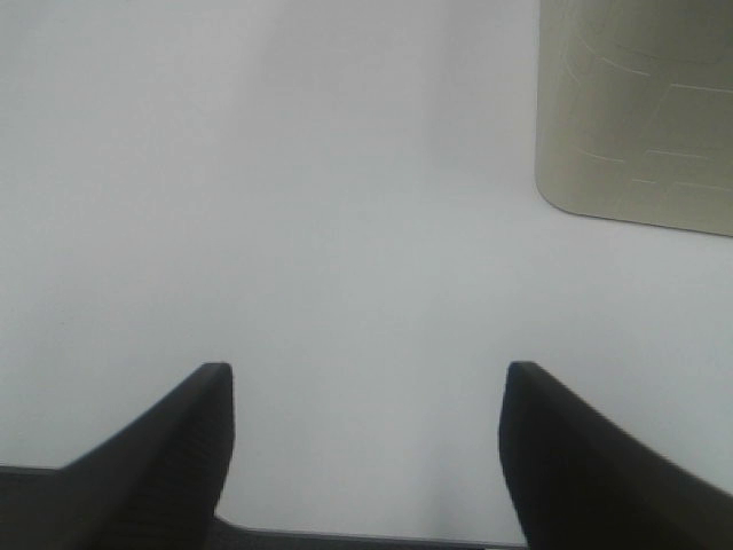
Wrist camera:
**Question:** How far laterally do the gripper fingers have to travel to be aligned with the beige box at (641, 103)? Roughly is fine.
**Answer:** right 16 cm

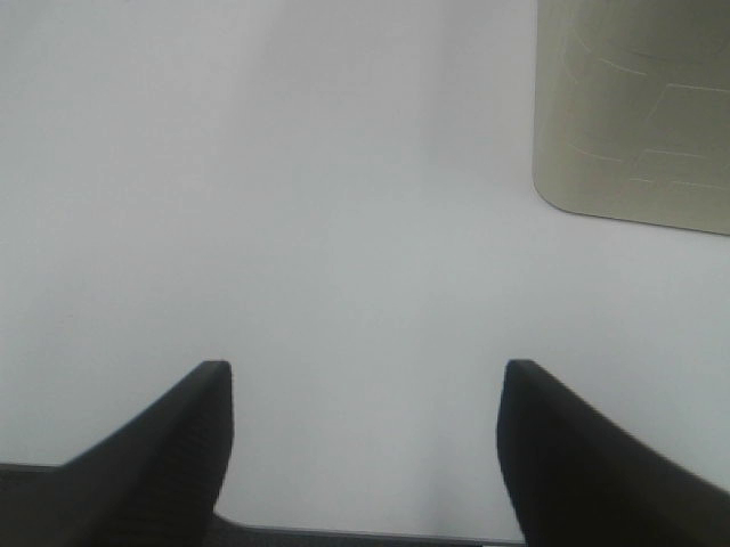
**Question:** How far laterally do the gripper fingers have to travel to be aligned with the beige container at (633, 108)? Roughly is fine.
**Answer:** right 16 cm

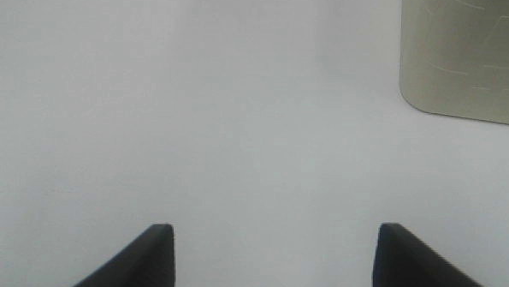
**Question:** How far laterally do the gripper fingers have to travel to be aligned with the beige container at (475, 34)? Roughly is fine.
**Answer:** right 16 cm

